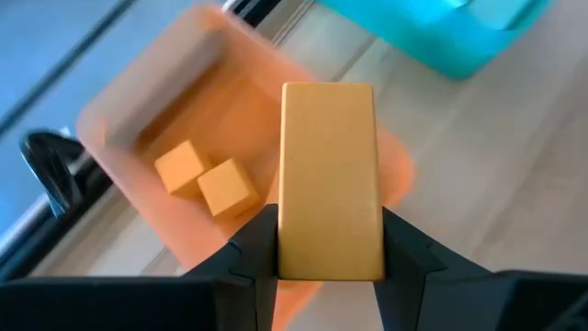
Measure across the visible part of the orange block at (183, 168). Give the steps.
True span ≈ 3.7 cm
Opposite edges: (172, 150), (199, 191)
Span in the image = √((199 − 172)² + (191 − 150)²) = 49 px
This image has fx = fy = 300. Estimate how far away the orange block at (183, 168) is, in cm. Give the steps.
Distance from the camera = focal length × true span / span in the image = 300 × 3.7 / 49 = 22.7 cm
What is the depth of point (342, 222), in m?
0.08
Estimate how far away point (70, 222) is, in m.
0.24
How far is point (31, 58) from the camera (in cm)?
128.3
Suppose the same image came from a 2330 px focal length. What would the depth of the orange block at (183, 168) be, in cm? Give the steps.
Distance from the camera = focal length × true span / span in the image = 2330 × 3.7 / 49 = 175.9 cm
